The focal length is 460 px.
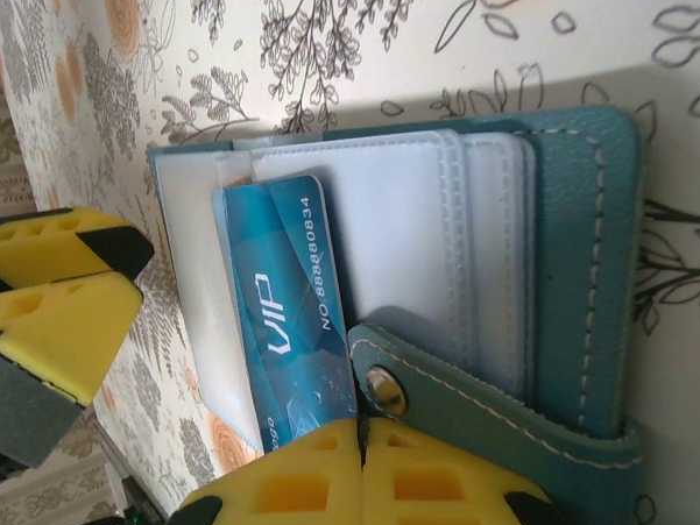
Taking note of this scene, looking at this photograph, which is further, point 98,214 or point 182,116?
point 98,214

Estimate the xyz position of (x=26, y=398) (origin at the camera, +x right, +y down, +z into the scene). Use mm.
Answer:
(-98, 41, 138)

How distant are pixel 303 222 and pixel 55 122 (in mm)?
348

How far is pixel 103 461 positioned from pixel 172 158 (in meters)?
0.685

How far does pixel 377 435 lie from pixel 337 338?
0.022 meters

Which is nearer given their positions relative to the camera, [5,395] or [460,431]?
[460,431]

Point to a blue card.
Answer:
(285, 292)

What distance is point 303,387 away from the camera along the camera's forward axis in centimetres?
10.7

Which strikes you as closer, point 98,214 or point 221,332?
point 221,332

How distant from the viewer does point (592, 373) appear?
0.060 m

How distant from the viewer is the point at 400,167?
0.242ft

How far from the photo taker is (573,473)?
2.37 inches

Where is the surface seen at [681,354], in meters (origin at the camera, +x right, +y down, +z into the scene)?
(0.041, 0.011, 0.055)

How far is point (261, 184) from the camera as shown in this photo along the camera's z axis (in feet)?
0.324

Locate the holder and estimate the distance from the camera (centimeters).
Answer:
[568,222], 5.7 centimeters

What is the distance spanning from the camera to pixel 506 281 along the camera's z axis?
2.54 inches

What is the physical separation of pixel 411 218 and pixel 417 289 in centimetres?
1.2

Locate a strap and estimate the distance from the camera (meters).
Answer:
(469, 403), 0.071 meters

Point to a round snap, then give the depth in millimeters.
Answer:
(386, 388), 85 millimeters

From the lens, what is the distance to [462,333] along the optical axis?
0.072 metres

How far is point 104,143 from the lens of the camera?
0.247 metres
